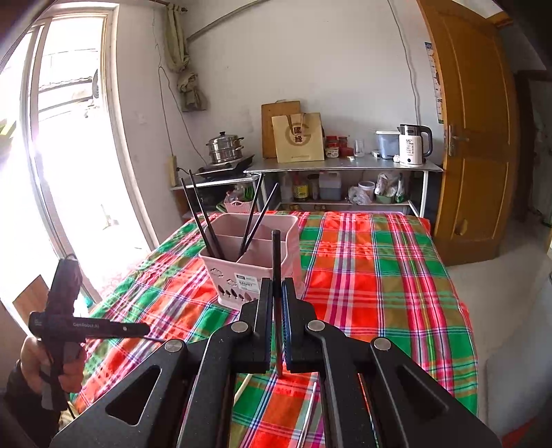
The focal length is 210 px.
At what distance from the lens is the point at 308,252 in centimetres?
47.5

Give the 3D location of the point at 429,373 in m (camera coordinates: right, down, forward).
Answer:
(0.204, 0.186, 0.174)

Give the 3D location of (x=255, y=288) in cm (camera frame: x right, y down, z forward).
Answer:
(-2.8, 8.4, 30.8)

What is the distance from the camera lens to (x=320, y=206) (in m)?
1.633

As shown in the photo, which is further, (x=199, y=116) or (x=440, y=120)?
(x=199, y=116)

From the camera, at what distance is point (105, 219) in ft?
10.037

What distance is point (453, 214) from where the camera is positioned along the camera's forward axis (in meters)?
1.001

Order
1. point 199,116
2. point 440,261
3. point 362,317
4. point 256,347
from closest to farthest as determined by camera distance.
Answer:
point 256,347
point 362,317
point 440,261
point 199,116

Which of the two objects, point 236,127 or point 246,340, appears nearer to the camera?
point 246,340

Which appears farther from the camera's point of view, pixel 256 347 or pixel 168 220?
pixel 168 220

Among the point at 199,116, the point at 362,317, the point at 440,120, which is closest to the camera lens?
the point at 362,317

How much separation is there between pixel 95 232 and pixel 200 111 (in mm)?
3105

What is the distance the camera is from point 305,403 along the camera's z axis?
194 millimetres

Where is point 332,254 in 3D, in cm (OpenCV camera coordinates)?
(12.9, 5.0, 45.8)

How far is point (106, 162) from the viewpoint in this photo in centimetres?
117.2

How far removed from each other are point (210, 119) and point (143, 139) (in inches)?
25.76

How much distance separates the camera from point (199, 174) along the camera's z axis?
1395 millimetres

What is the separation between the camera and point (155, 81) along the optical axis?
1111 millimetres

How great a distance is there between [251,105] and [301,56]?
1.900 feet

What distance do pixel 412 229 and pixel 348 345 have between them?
21.21 inches

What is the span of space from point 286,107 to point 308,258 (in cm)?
136.0

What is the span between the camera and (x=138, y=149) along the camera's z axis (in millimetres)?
1162

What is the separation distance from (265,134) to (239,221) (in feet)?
4.472
